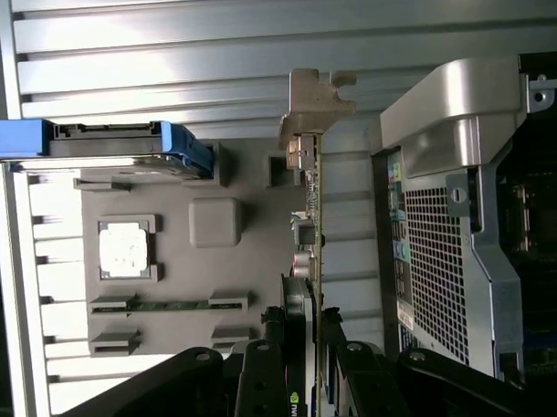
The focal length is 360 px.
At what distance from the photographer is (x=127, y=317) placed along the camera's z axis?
0.323 m

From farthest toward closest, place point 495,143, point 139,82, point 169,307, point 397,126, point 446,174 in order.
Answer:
point 139,82
point 169,307
point 397,126
point 446,174
point 495,143

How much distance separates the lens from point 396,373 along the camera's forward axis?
0.323 feet

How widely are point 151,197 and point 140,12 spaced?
184 millimetres

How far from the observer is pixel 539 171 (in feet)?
1.101

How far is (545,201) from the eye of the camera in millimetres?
335

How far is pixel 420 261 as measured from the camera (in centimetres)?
27.7

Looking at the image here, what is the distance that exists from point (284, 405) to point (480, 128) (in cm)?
17.6

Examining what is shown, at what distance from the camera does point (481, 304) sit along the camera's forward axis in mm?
196

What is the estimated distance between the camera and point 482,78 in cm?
18.6

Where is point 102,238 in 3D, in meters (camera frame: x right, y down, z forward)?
(-0.163, 0.028, 0.332)

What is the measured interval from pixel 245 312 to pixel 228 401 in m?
0.232

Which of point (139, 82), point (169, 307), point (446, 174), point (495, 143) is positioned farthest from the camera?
point (139, 82)

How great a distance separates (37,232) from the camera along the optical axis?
0.356 m

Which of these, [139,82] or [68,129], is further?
[139,82]

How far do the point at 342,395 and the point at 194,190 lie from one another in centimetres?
27.9

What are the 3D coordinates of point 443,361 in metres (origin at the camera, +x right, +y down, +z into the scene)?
(0.046, 0.042, 0.098)

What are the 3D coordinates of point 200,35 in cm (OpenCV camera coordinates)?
(-7.7, -17.1, 35.4)

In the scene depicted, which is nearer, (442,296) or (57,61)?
(442,296)

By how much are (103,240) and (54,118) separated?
13.6 cm

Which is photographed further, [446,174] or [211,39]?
[211,39]

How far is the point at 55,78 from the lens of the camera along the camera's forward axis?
0.355 metres

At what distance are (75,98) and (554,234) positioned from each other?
0.483 m
